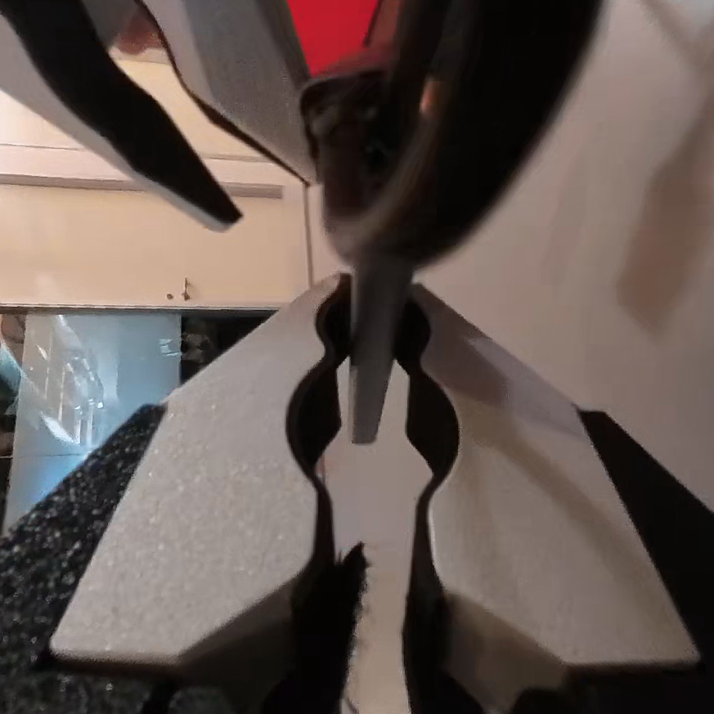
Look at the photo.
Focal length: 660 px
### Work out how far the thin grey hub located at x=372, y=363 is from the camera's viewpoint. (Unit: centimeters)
11.4 centimeters

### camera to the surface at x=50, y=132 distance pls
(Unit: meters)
4.574 meters

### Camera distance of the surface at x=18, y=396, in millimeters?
3948 millimeters

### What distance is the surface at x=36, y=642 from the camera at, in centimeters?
6.5 centimeters

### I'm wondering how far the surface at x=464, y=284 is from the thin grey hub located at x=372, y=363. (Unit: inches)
5.8 inches

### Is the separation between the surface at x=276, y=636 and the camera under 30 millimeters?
no

